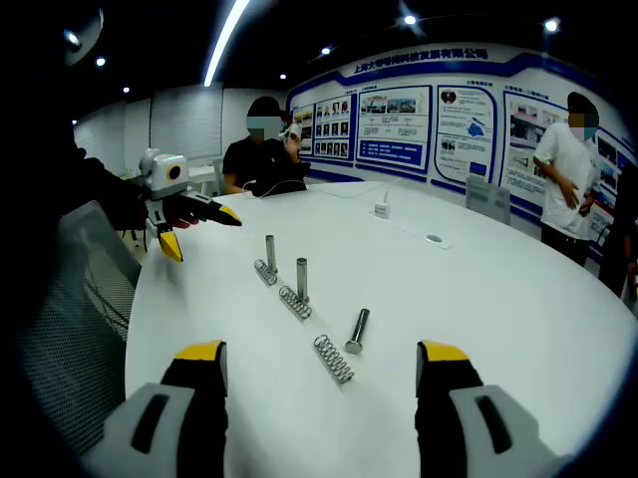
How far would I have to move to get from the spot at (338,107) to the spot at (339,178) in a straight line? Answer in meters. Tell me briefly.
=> Close to 1.19m.
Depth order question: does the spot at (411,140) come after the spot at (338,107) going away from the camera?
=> no
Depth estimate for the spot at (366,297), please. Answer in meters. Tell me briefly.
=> 0.26m.
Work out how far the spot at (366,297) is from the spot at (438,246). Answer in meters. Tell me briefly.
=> That's roughly 0.26m.
